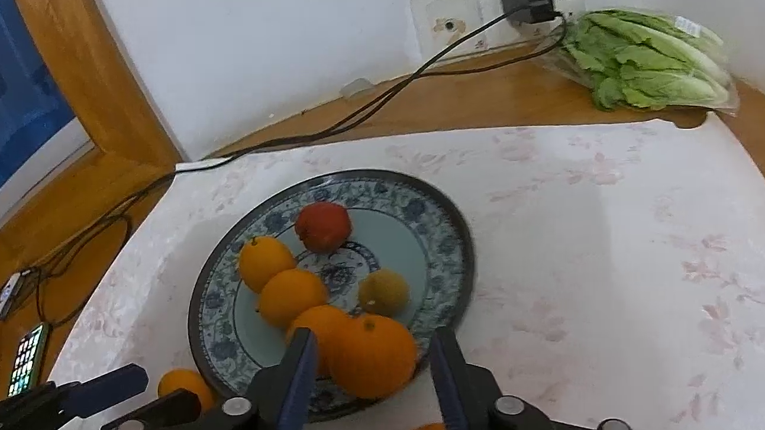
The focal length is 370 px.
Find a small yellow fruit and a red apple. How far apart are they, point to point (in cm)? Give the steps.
Small yellow fruit: pixel (384, 292), depth ≈ 17.5 cm
Red apple: pixel (323, 227), depth ≈ 21.1 cm
Gap in the image plane ≈ 4.8 cm
Depth gap = 21.1 - 17.5 = 3.6 cm
Straight-line distance = √(gap in the image plane² + depth gap²) = √(4.8² + 3.6²) = 6.0 cm
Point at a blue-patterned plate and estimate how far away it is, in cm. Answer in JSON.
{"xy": [438, 224], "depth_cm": 21.2}
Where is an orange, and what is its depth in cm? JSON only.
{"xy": [373, 355], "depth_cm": 13.8}
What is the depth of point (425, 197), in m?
0.225
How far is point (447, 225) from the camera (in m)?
0.207
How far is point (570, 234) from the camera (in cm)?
19.4
